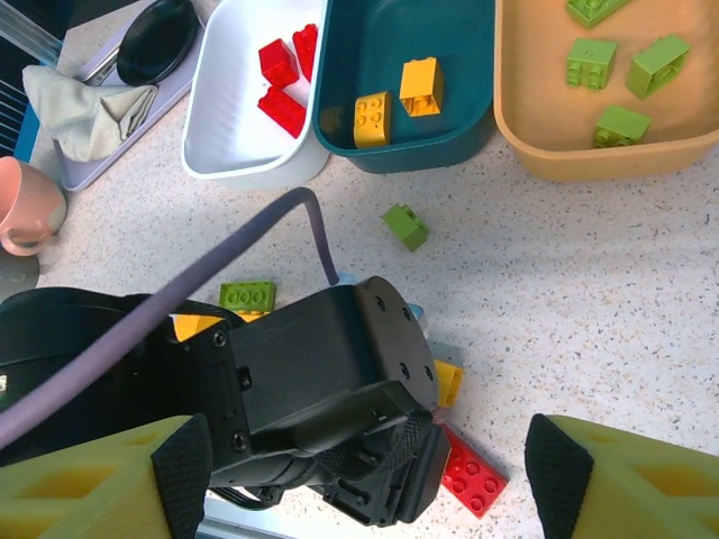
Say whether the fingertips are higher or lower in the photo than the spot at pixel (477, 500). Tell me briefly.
In the photo, the fingertips appear higher than the spot at pixel (477, 500).
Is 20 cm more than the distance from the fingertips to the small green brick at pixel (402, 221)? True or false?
False.
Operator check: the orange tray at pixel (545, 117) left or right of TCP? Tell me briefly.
It's right for the orange tray at pixel (545, 117).
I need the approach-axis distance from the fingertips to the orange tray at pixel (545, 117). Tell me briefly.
It's 32.8 cm.
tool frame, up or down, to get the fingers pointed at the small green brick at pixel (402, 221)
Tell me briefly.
You'd move down.
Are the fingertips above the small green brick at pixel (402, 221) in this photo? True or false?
False.
